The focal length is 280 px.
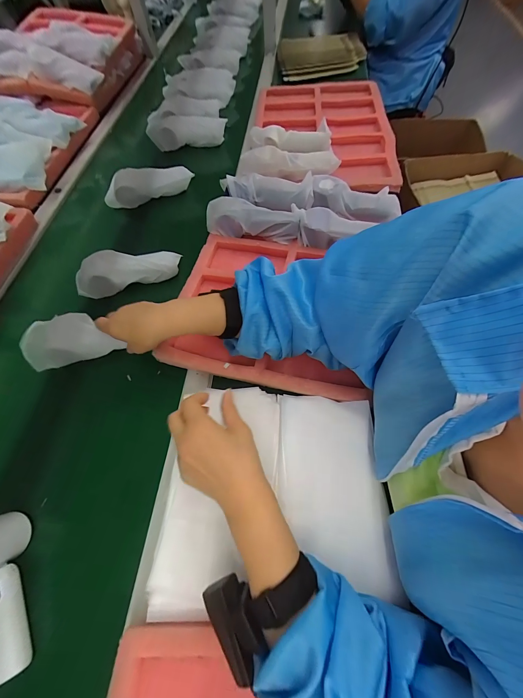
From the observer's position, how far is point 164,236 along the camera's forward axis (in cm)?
69.6

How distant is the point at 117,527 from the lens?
41.6cm

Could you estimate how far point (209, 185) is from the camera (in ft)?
2.755

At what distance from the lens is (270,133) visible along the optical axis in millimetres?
626

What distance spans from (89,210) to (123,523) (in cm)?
75.5

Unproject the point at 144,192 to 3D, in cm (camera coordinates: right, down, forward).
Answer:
(-25.6, -34.1, 61.2)

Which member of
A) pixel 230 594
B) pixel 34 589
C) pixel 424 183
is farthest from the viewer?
pixel 424 183

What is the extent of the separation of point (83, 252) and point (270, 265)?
0.610 m

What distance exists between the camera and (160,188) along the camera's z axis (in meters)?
0.621

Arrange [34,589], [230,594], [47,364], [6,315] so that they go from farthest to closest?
[6,315] > [47,364] > [34,589] > [230,594]

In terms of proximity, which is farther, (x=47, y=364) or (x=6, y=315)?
(x=6, y=315)

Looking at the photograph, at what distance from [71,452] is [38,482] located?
51 mm

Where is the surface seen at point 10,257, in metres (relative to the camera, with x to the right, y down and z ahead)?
(-0.499, -0.181, 0.558)

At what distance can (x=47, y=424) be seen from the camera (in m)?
0.431

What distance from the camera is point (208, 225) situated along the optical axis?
532 millimetres

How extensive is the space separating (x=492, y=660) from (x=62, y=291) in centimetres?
92.4

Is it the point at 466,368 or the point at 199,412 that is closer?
the point at 466,368

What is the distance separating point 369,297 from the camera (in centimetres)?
27.0

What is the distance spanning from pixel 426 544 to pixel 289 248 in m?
0.447

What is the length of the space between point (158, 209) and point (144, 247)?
0.105 metres

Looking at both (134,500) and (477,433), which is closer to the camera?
(477,433)

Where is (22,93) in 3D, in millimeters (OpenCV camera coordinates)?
(-648, -692, 762)

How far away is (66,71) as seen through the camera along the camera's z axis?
28.01 inches
